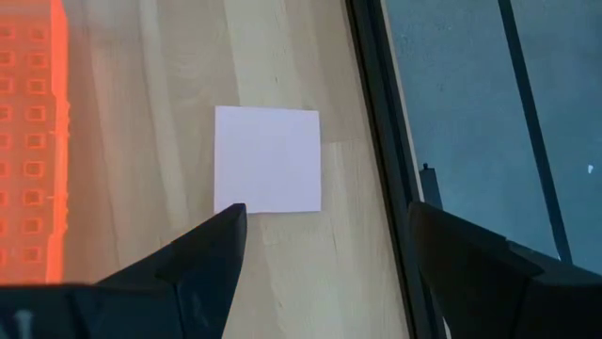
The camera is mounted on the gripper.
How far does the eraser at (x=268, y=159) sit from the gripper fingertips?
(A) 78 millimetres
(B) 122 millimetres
(B) 122 millimetres
